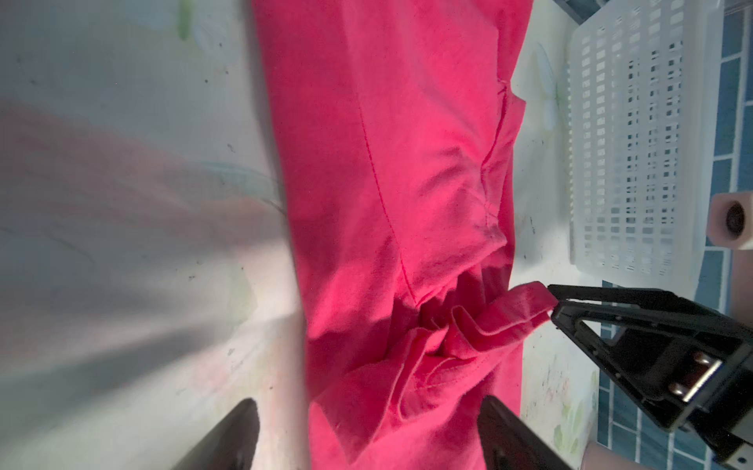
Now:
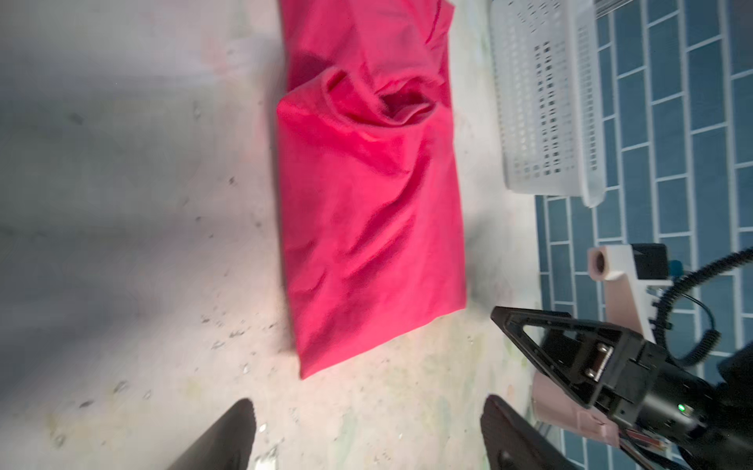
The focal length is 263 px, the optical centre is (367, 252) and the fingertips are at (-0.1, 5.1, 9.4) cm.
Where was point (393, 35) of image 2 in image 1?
[441, 210]
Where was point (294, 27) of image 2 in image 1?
[312, 284]
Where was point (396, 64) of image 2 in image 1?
[446, 258]
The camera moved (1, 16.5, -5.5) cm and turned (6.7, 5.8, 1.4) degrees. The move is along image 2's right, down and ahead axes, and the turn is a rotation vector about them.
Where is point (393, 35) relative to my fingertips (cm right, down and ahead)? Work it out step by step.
Same point in image 1: (441, 210)
Lens distortion: small
Without the rotation = (441, 210) rotated by (-6.7, -5.8, -1.4) degrees = (412, 240)
Disparity in y = 240 - 35 = 205 px
Pixels from centre = 240 - 252 = -12 px
Depth = (focal length * move down - pixels from centre * move ahead) / disparity = (263 * 16.5 - (-12) * (-5.5)) / 205 = (4339.5 - 66) / 205 = 4273.5 / 205 = 20.8 cm
Right of the camera: about 2.0 cm
Down from the camera: about -16.2 cm
From the fingertips = (right, down, depth) - fingertips = (2.0, -16.2, 20.8) - (-0.1, 5.1, 9.4) = (2.1, -21.3, 11.4) cm
Between the fingers? no
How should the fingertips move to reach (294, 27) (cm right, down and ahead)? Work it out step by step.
Same point in image 1: (312, 284)
Lens distortion: small
Without the rotation = (312, 284) rotated by (-6.7, -5.8, -1.4) degrees = (283, 319)
Disparity in y = 319 - 27 = 292 px
Pixels from centre = 319 - 252 = 67 px
Depth = (focal length * move down - pixels from centre * move ahead) / disparity = (263 * 16.5 - 67 * (-5.5)) / 292 = (4339.5 - (-368.5)) / 292 = 4708 / 292 = 16.1 cm
Right of the camera: about -4.5 cm
Down from the camera: about -13.0 cm
From the fingertips = (right, down, depth) - fingertips = (-4.5, -13.0, 16.1) - (-0.1, 5.1, 9.4) = (-4.4, -18.1, 6.7) cm
Between the fingers? no
